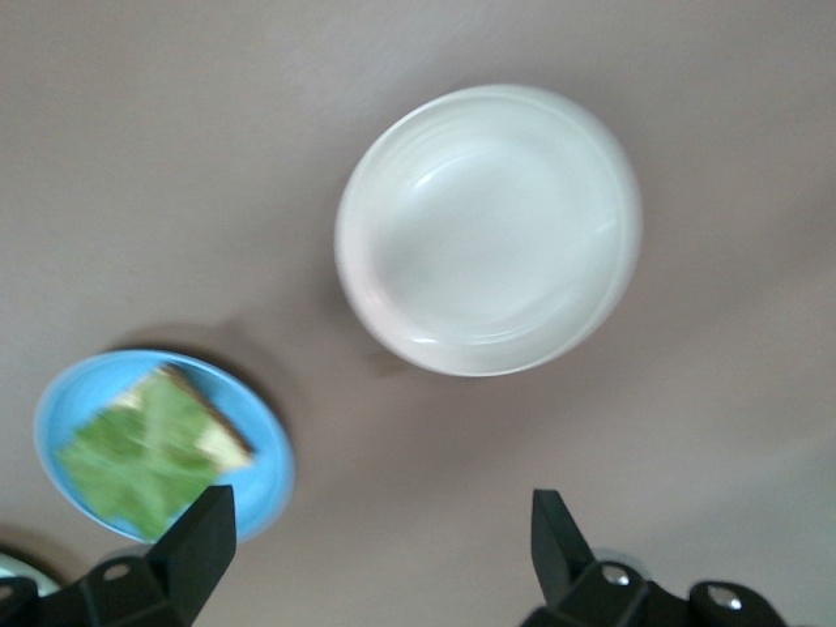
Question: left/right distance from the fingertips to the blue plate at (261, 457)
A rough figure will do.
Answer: Left by 12 cm

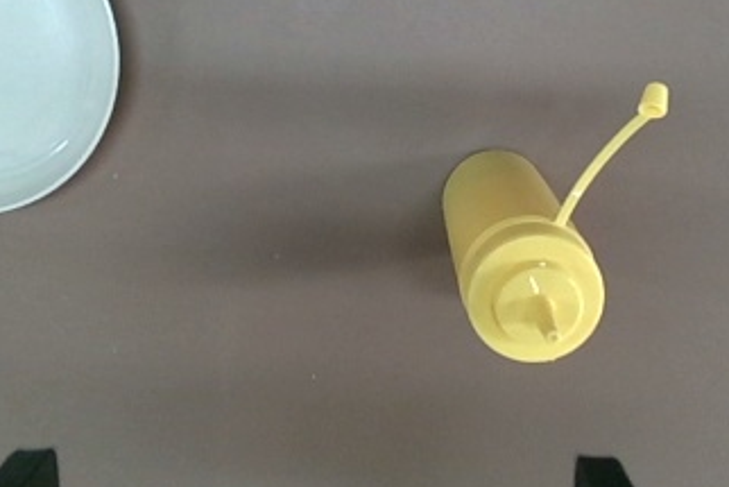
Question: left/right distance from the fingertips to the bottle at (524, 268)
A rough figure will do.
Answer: Right by 7 cm

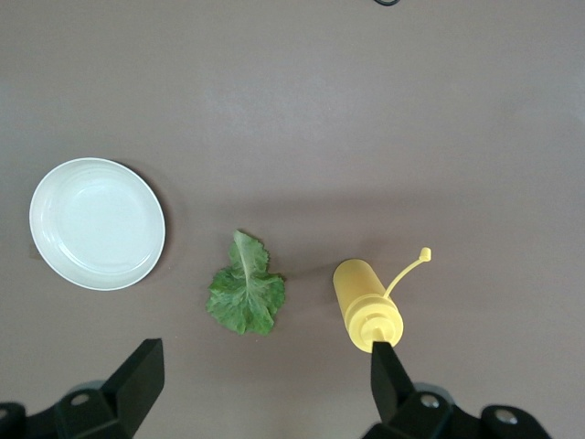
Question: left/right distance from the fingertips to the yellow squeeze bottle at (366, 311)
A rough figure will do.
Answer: Right by 9 cm

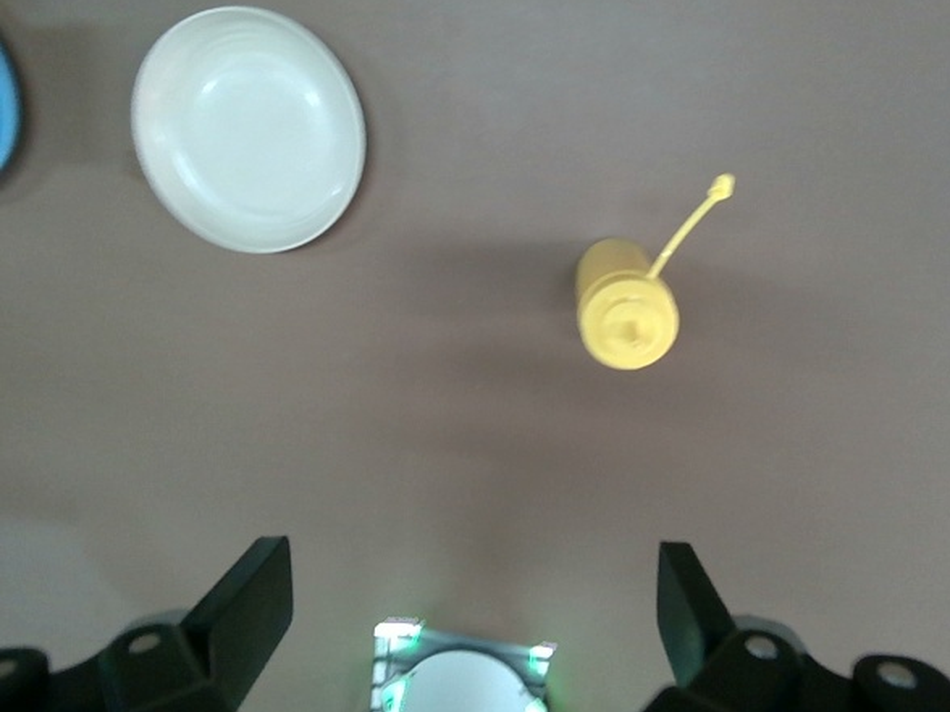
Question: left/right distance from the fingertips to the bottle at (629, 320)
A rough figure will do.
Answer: Right by 8 cm

